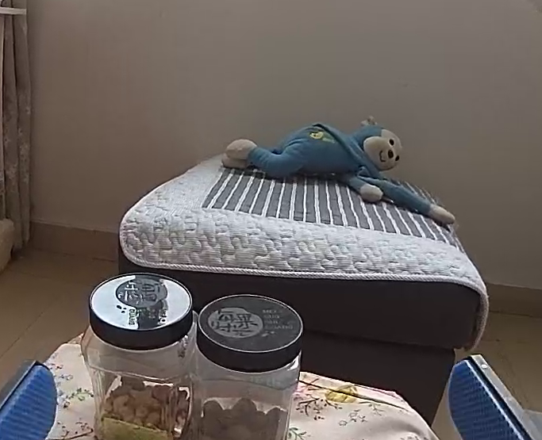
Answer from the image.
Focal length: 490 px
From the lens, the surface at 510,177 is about 123.7 cm away.
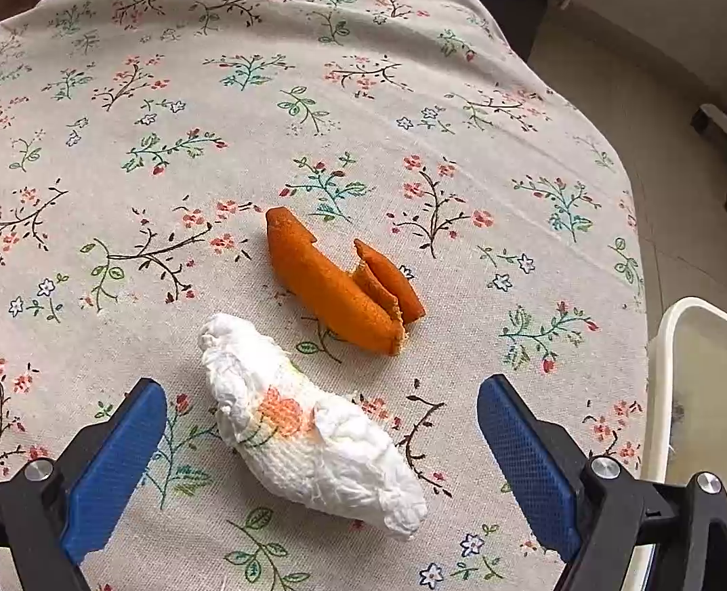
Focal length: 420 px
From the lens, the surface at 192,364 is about 14.3 cm away.
